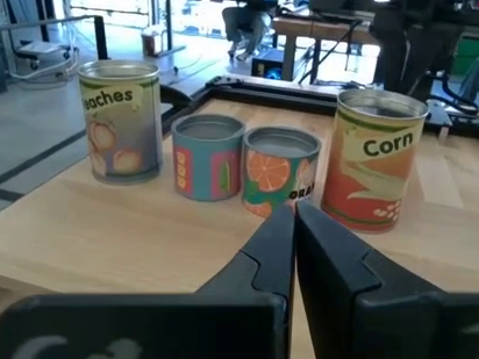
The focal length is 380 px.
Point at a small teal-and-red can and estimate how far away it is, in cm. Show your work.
Position in the image: (209, 158)
Edges: (173, 154), (239, 160)
Span in the image = √((239 − 173)² + (160 − 154)²) = 66 px
True span ≈ 5.5 cm
Distance = focal length × true span / span in the image = 380 × 5.5 / 66 = 31.7 cm
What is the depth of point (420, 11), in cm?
28.7
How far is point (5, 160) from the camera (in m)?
2.001
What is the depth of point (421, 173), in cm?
49.8
